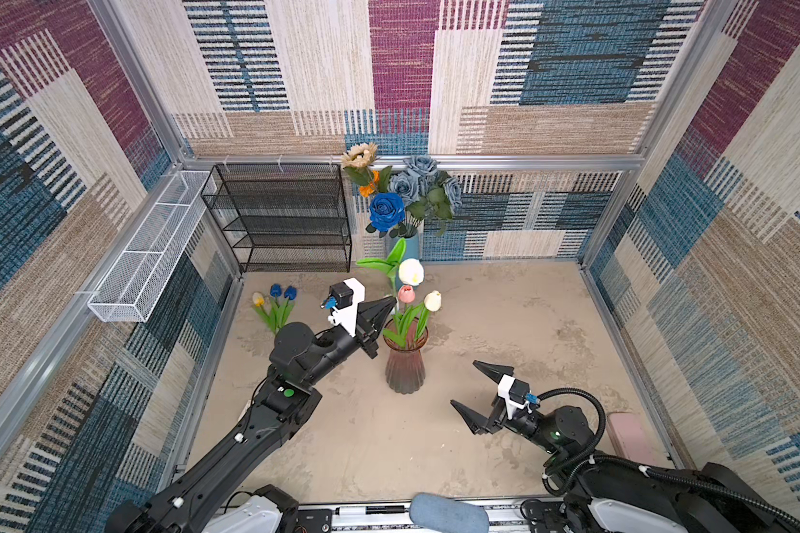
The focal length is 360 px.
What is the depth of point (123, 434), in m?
0.748
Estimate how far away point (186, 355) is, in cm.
96.3
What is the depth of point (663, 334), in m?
0.934
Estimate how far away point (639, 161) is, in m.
0.968
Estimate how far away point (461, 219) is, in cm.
116.2
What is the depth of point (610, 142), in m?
0.970
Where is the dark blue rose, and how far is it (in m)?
(387, 210), 0.717 m
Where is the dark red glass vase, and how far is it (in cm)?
(405, 368), 96.1 cm
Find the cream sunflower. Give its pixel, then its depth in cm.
(356, 162), 86.5 cm
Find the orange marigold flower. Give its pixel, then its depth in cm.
(366, 191), 95.9 cm
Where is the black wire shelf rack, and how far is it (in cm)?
(279, 218), 113.1 cm
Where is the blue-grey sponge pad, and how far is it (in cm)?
(454, 516), 73.4 cm
